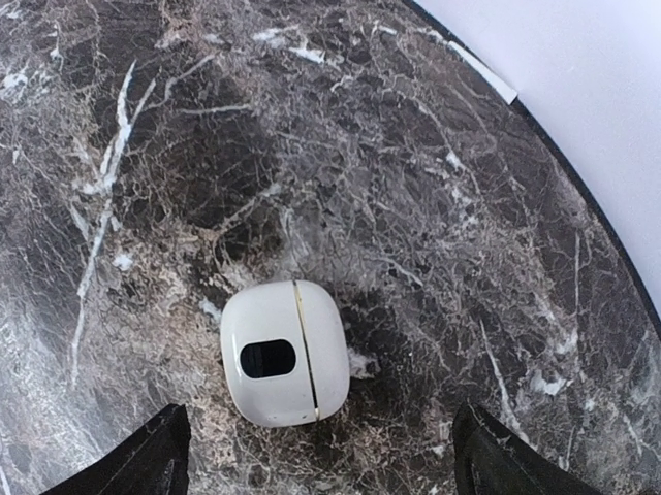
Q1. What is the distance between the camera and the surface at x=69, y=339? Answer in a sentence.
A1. The surface at x=69, y=339 sits 12.6 cm from the camera.

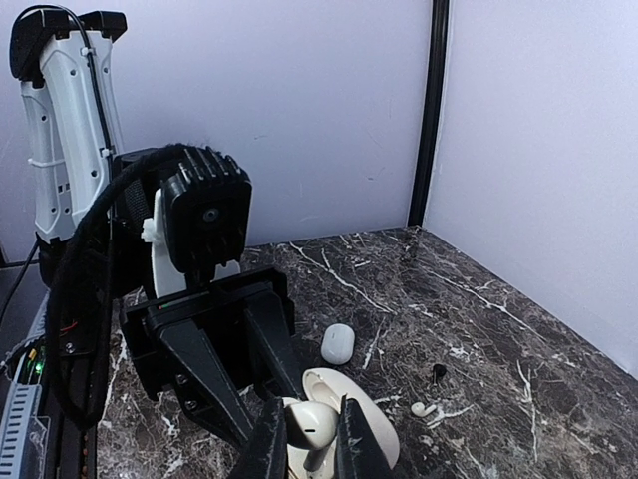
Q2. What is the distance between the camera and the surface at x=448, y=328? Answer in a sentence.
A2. The surface at x=448, y=328 sits 47.5 cm from the camera.

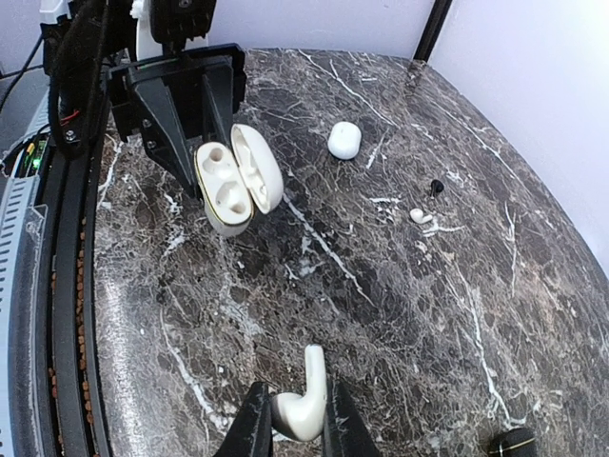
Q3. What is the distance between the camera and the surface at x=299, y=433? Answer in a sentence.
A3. The surface at x=299, y=433 sits 7.5 cm from the camera.

